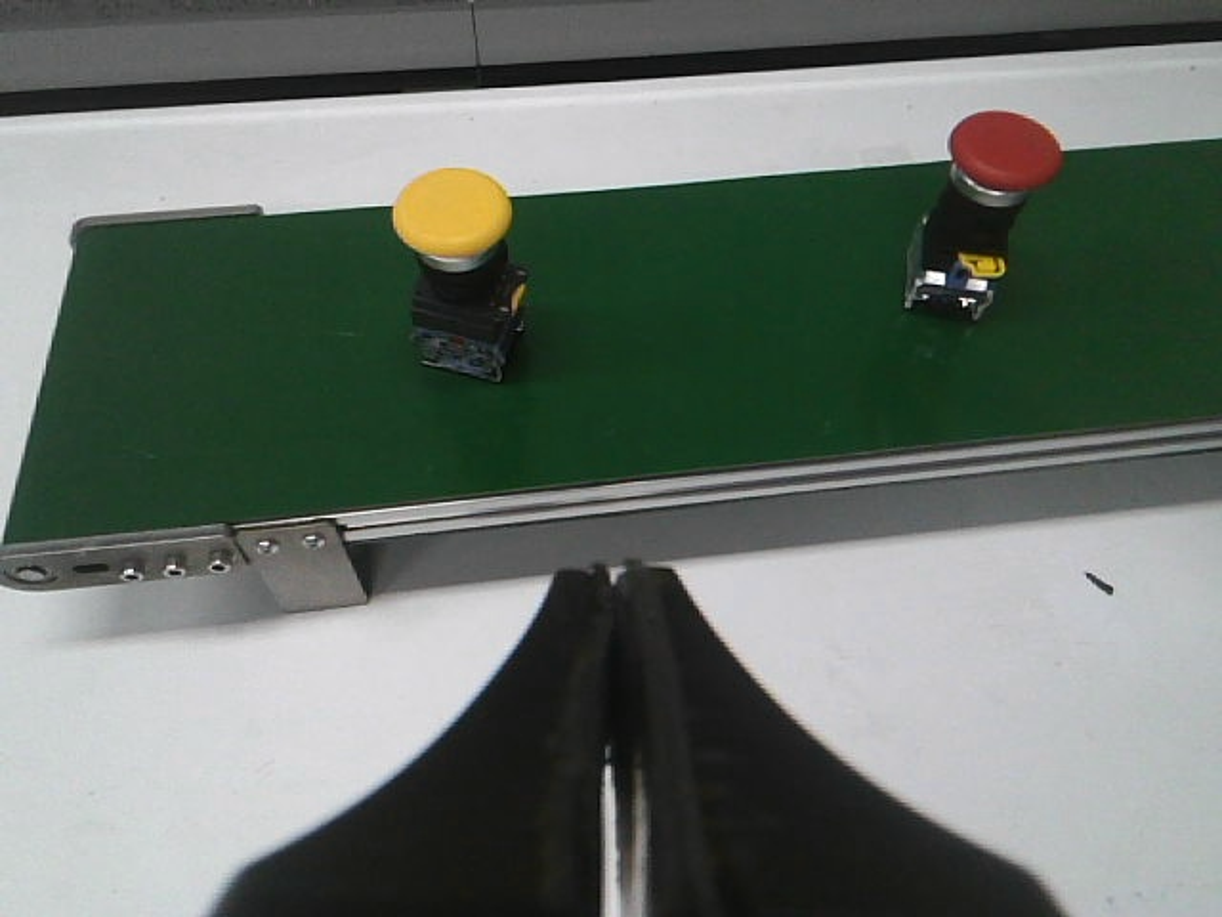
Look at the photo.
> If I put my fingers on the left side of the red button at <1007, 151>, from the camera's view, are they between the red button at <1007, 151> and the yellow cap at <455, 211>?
yes
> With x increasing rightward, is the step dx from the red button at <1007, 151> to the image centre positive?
no
